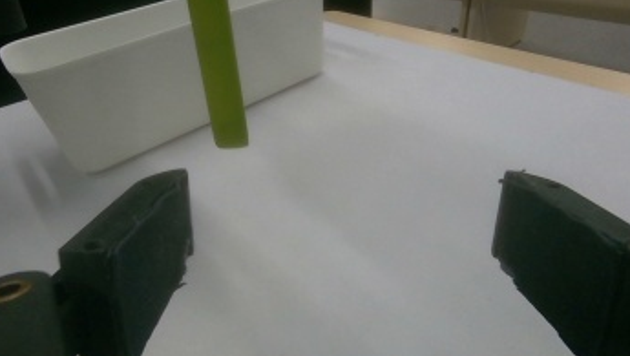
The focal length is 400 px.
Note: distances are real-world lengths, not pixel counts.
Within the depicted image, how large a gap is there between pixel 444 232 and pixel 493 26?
1.81 meters

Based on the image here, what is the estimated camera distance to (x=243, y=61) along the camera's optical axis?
349 millimetres

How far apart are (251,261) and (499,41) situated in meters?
1.98

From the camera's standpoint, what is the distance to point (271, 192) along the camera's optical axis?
0.928ft

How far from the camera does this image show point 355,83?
0.41 meters

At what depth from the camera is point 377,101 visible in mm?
375

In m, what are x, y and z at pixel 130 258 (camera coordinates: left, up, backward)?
(0.032, -0.014, -0.069)

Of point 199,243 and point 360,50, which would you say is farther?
point 360,50

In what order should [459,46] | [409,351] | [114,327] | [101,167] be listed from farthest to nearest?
1. [459,46]
2. [101,167]
3. [409,351]
4. [114,327]

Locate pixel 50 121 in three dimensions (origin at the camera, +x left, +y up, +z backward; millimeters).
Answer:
(192, 41, -280)

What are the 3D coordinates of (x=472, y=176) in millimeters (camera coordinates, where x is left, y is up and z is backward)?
(-110, 1, -281)

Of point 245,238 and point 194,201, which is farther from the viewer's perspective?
point 194,201

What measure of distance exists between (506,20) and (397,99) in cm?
177.7

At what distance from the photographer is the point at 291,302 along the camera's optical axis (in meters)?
0.21

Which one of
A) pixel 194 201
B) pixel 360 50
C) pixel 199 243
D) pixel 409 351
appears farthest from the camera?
pixel 360 50

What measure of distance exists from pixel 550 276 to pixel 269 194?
21.5 cm

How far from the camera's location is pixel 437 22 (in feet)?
5.76

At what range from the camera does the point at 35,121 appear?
15.51 inches

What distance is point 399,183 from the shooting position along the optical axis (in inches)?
11.02

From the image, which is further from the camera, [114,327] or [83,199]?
[83,199]

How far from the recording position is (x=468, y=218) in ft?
0.82

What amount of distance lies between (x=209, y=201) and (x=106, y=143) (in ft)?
0.34
